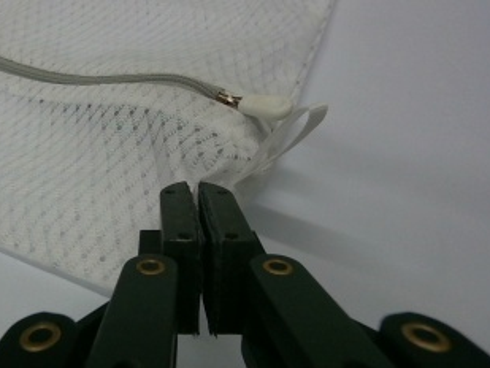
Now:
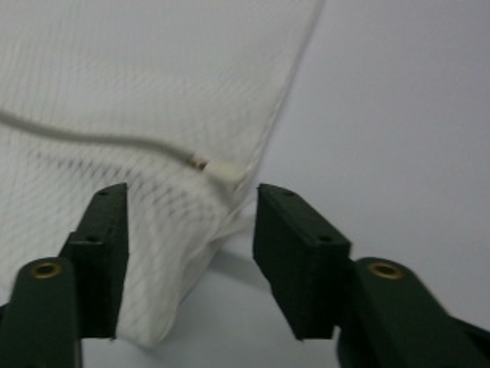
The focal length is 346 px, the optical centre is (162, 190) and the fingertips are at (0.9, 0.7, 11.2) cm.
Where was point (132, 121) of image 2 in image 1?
[148, 56]
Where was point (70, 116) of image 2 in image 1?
[76, 56]
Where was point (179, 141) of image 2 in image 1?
[205, 79]
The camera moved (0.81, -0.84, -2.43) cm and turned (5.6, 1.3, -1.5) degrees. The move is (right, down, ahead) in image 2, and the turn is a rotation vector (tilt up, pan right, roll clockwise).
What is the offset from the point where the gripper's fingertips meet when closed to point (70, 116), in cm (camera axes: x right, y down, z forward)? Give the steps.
In image 1: (76, 56)
Lens distortion: small
Corrected for the turn = (76, 56) rotated by (-5.6, -1.3, 1.5) degrees = (74, 91)
Parallax in y = 91 − 116 = -25 px
Pixels from centre = 91 − 190 = -99 px
Depth = (focal length × move down − pixels from centre × move ahead) / parallax = (346 × (-0.84) − (-99) × (-2.43)) / (-25) = (-290.64 − 240.57) / (-25) = -531.21 / (-25) = 21.2 cm
Right of the camera = (x − centre x) × depth / focal length = (70 − 162) × 21.2 / 346 = -5.6 cm
Down from the camera = (y − centre y) × depth / focal length = (116 − 190) × 21.2 / 346 = -4.5 cm
Offset = (right, down, depth) − fingertips = (-5.6, -4.5, 21.2) − (0.9, 0.7, 11.2) = (-6.5, -5.2, 10.0) cm
Between the fingers? no
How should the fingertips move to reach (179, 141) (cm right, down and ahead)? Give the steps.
In image 1: (205, 79)
Lens distortion: small
Corrected for the turn = (205, 79) rotated by (-5.6, -1.3, 1.5) degrees = (198, 117)
Parallax in y = 117 − 141 = -24 px
Pixels from centre = 117 − 190 = -73 px
Depth = (focal length × move down − pixels from centre × move ahead) / parallax = (346 × (-0.84) − (-73) × (-2.43)) / (-24) = (-290.64 − 177.39) / (-24) = -468.03 / (-24) = 19.5 cm
Right of the camera = (x − centre x) × depth / focal length = (179 − 162) × 19.5 / 346 = 1.0 cm
Down from the camera = (y − centre y) × depth / focal length = (141 − 190) × 19.5 / 346 = -2.8 cm
Offset = (right, down, depth) − fingertips = (1.0, -2.8, 19.5) − (0.9, 0.7, 11.2) = (0.1, -3.5, 8.3) cm
Between the fingers? no
